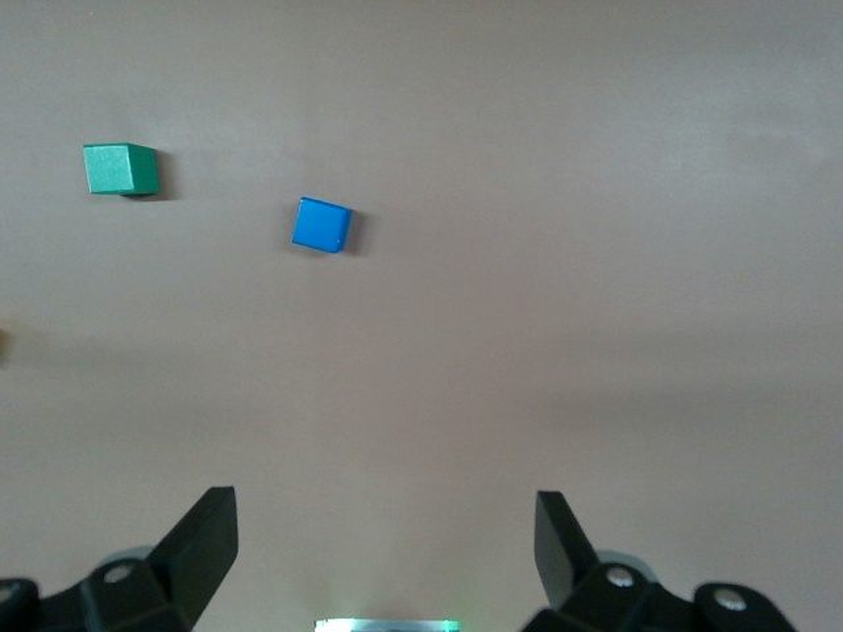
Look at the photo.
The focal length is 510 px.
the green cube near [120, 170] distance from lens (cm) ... 52.4
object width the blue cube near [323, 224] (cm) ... 5.6
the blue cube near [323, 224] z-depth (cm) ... 53.5
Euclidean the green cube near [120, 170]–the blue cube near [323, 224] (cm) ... 21.6
